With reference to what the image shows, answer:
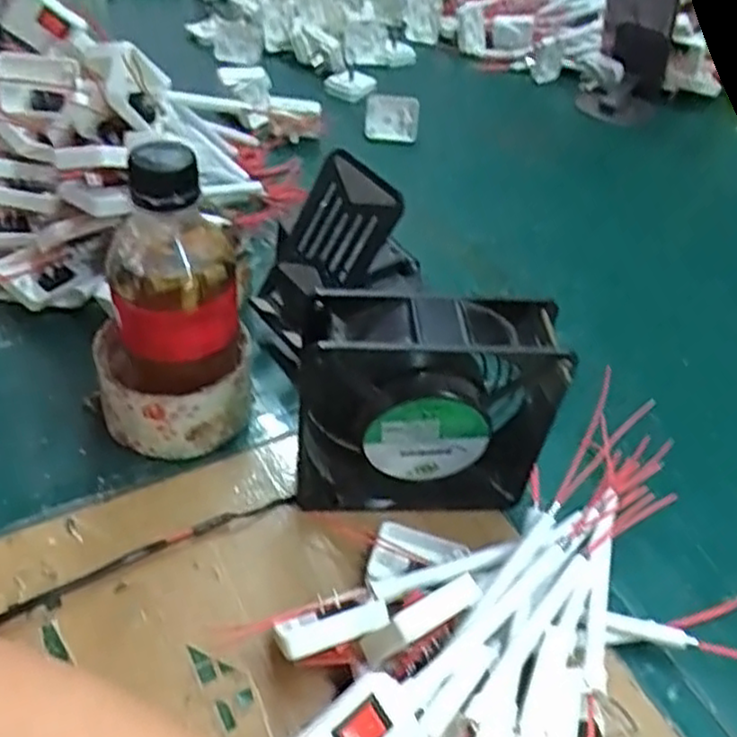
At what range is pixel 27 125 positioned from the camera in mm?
463

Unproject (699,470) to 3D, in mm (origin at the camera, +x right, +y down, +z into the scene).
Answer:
(194, 60, 421)

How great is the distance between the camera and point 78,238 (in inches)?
18.35

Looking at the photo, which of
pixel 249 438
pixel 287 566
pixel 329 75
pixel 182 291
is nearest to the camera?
pixel 182 291

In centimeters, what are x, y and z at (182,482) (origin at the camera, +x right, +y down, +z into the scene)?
(-10.0, 6.1, 38.5)

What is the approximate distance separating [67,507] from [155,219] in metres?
0.16

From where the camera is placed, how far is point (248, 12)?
78.4 cm

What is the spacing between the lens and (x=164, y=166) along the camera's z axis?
11.97 inches

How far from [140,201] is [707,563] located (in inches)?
13.20

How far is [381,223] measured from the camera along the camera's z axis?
0.40 m

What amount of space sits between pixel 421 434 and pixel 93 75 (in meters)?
0.31

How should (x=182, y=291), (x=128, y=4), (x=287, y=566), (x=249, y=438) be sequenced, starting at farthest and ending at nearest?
1. (x=128, y=4)
2. (x=249, y=438)
3. (x=287, y=566)
4. (x=182, y=291)

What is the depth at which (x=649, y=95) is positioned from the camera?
77.3 cm

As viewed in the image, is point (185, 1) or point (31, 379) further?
point (185, 1)

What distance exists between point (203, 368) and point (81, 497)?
0.09 metres

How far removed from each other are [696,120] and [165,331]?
26.64 inches

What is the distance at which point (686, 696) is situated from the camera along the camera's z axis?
1.096 feet

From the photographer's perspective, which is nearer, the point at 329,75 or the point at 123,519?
the point at 123,519

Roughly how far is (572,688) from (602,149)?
0.56m

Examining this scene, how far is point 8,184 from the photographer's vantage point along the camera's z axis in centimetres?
45.3

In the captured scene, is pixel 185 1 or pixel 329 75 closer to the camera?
pixel 329 75

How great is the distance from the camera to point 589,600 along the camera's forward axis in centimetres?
33.5

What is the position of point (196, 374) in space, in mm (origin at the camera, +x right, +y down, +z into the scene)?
(-88, 3, 366)
